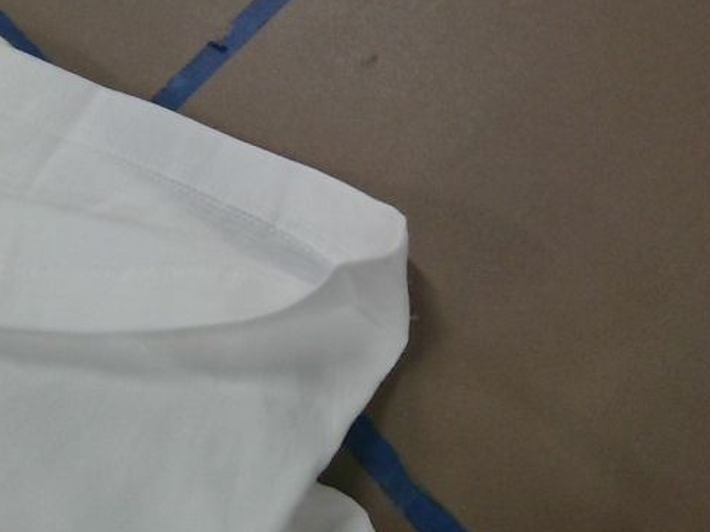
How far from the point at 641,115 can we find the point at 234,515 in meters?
0.15

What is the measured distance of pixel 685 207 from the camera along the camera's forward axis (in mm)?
179

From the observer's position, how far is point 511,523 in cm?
16.9

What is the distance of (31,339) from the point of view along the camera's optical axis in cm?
20.7

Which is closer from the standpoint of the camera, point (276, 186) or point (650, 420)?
point (650, 420)

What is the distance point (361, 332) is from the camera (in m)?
0.18

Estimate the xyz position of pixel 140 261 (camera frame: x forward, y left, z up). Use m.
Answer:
(0.205, 0.064, 0.001)

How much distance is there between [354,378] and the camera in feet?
0.60

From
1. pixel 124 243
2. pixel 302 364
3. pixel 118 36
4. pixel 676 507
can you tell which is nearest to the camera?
pixel 676 507

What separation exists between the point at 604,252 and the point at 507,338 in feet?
0.11

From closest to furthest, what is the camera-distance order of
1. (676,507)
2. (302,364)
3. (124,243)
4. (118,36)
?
(676,507) < (302,364) < (124,243) < (118,36)

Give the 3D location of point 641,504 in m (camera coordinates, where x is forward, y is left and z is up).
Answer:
(0.163, -0.069, -0.058)

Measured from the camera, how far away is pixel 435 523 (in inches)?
6.81

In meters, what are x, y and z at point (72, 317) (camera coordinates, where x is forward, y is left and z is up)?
(0.205, 0.085, -0.016)

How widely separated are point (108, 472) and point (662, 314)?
0.16 m

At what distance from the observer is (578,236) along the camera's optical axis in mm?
183

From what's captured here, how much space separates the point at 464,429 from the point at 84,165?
0.14 meters

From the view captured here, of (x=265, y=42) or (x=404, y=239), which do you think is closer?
(x=404, y=239)

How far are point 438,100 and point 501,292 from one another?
0.06 metres

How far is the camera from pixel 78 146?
22.1 centimetres

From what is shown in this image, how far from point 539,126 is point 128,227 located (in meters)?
0.12

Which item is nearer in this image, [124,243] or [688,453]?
[688,453]

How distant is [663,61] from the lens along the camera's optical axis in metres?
0.19
